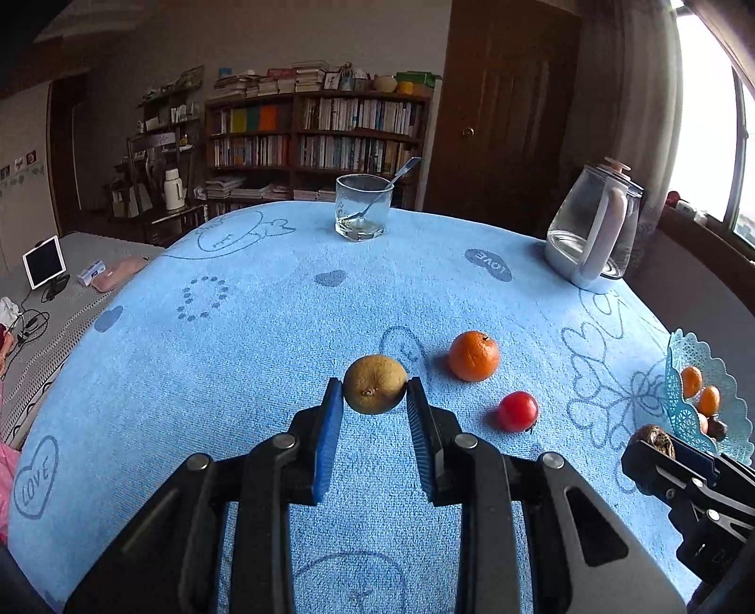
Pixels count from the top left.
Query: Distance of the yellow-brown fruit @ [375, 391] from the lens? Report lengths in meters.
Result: 0.113m
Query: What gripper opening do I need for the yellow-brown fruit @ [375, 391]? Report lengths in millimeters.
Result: 26mm
